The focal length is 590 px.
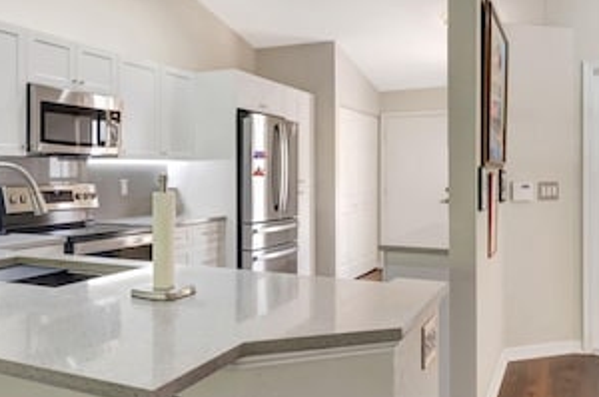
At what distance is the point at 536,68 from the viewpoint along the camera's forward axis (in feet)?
13.5

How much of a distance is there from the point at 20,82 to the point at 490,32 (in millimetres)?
2595

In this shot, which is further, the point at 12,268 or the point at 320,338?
the point at 12,268

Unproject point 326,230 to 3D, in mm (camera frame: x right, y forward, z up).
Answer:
(273, 6235, -333)

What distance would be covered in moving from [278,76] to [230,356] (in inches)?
217

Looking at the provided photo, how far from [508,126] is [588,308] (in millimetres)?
1376

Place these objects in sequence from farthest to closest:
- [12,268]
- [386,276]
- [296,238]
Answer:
[296,238]
[386,276]
[12,268]

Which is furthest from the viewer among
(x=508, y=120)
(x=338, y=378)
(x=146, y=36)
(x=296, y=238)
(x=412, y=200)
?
(x=412, y=200)

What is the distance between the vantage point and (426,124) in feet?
24.8

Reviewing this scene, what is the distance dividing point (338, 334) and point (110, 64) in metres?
3.33

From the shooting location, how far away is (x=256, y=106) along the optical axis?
5.06 metres

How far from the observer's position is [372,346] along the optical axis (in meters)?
1.38

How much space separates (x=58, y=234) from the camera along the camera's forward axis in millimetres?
3520

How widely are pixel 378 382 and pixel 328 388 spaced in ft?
0.40

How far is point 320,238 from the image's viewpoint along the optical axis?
20.5ft

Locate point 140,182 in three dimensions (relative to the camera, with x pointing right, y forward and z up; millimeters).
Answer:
(-1349, 4926, 137)

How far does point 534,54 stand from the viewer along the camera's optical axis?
4.09m

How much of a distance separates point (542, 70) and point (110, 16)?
318 centimetres

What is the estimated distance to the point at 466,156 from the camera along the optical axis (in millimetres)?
2724

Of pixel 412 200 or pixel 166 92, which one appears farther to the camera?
pixel 412 200

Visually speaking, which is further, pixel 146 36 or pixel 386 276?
pixel 146 36

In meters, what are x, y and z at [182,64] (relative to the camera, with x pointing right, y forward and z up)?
(-1.06, 5.25, 1.21)

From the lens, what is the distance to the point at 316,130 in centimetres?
623
